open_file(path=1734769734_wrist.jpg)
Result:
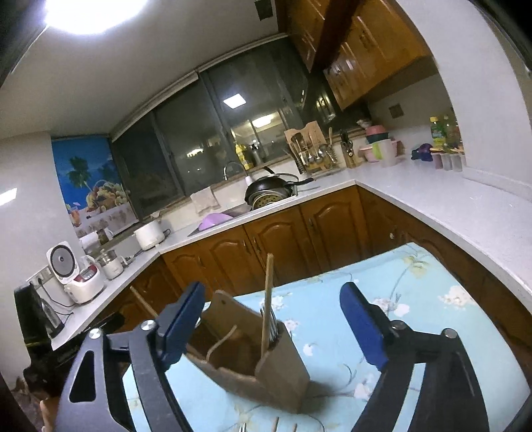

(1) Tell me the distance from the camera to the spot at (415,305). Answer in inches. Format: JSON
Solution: {"answer_in": 9.9}
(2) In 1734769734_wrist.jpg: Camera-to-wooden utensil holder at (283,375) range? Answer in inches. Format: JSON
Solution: {"answer_in": 6.7}
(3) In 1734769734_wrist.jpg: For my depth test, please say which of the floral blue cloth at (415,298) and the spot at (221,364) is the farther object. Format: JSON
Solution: {"answer": "floral blue cloth at (415,298)"}
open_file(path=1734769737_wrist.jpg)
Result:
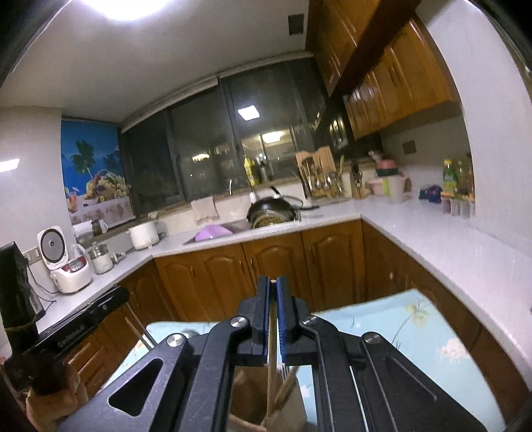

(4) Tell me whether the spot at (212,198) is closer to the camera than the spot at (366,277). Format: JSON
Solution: {"answer": false}
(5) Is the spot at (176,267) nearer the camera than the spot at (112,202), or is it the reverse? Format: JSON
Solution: {"answer": "spot at (176,267)"}
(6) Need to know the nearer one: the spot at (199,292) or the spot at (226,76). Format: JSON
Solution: {"answer": "spot at (199,292)"}
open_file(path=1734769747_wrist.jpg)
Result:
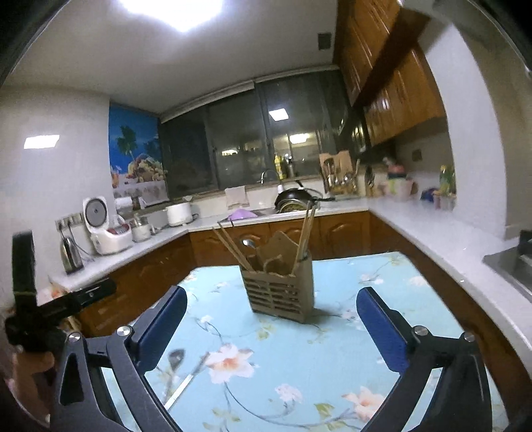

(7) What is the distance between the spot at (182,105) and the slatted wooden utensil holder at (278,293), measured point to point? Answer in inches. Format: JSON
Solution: {"answer_in": 93.9}
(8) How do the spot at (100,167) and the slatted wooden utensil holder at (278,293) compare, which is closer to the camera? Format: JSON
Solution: {"answer": "slatted wooden utensil holder at (278,293)"}
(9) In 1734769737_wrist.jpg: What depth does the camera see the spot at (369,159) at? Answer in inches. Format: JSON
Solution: {"answer_in": 55.9}
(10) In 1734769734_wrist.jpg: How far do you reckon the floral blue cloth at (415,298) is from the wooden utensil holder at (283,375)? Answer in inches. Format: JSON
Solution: {"answer_in": 9.9}
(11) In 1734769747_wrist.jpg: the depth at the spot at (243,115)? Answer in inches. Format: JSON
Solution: {"answer_in": 72.0}
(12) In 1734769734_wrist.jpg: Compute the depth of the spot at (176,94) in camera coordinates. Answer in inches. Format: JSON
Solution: {"answer_in": 57.8}
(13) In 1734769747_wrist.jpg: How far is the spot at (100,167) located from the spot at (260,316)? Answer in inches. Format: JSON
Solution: {"answer_in": 67.2}
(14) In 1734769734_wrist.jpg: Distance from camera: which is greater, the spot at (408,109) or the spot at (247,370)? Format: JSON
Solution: {"answer": "spot at (408,109)"}
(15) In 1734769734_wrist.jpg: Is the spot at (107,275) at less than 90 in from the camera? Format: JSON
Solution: {"answer": true}
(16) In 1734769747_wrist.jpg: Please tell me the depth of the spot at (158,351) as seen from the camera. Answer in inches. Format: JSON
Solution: {"answer_in": 2.6}
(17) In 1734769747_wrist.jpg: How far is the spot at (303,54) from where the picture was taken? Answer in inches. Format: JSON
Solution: {"answer_in": 51.8}
